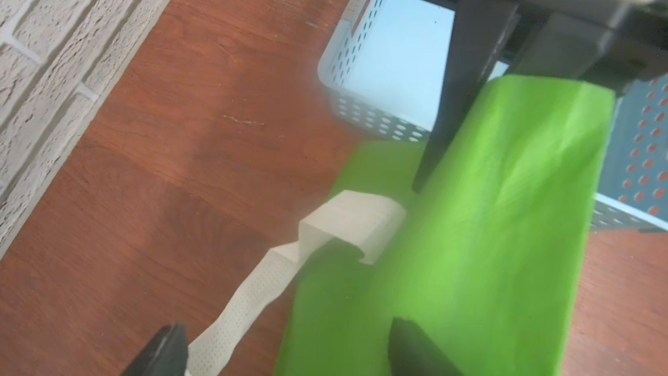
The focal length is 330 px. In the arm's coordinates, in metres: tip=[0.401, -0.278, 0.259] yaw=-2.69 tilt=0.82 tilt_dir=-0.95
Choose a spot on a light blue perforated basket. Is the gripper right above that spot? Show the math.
Light blue perforated basket: at (383, 62)
Where the gripper would land: (334, 289)
Offset right in the image ≈ 0.067 m
Offset up in the image ≈ 0.233 m
Image right, in the arm's axes = (cos(yaw), sin(yaw)) = (cos(-2.69), sin(-2.69)) = (-0.900, -0.436)
Image up, in the arm's axes = (-sin(yaw), cos(yaw)) = (0.436, -0.900)
Move = offset right · image right + offset up · image up = 0.067 · (-0.900, -0.436) + 0.233 · (0.436, -0.900) = (0.041, -0.239) m
New position = tip + move = (0.401, -0.278) + (0.041, -0.239) = (0.442, -0.517) m
Distance to move = √(0.041² + (-0.239)²) = 0.242 m
Lined up (within 0.02 m)? 0.242 ≥ 0.02, so no
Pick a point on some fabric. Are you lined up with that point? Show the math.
Fabric: at (519, 187)
Where the gripper would land: (334, 289)
Offset right in the image ≈ 0.068 m
Offset up in the image ≈ 0.038 m
Image right, in the arm's axes = (cos(yaw), sin(yaw)) = (cos(-2.69), sin(-2.69)) = (-0.900, -0.436)
Image up, in the arm's axes = (-sin(yaw), cos(yaw)) = (0.436, -0.900)
Move = offset right · image right + offset up · image up = 0.068 · (-0.900, -0.436) + 0.038 · (0.436, -0.900) = (-0.045, -0.064) m
New position = tip + move = (0.401, -0.278) + (-0.045, -0.064) = (0.356, -0.342) m
Distance to move = √((-0.045)² + (-0.064)²) = 0.078 m
Lined up (within 0.02 m)? 0.078 ≥ 0.02, so no
